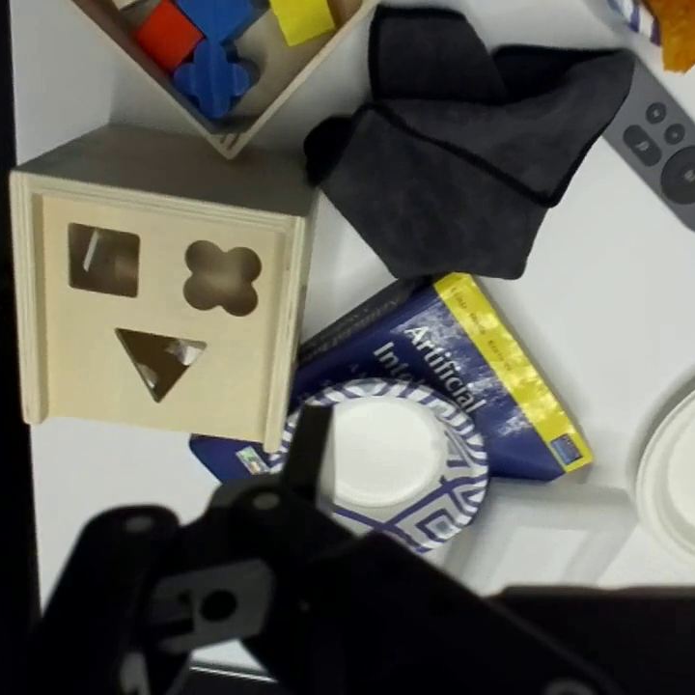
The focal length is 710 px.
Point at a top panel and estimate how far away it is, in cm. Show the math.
Pixel: (161, 312)
Endpoints: (44, 304), (290, 331)
Size in the image = √((290 - 44)² + (331 - 304)²) = 247 px
Real size ≈ 12.9 cm
Depth = focal length × real size / size in the image = 710 × 12.9 / 247 = 37.1 cm
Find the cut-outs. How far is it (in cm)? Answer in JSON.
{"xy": [104, 262], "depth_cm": 39.9}
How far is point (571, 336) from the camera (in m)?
0.52
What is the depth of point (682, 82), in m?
0.45
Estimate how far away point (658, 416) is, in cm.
55.3
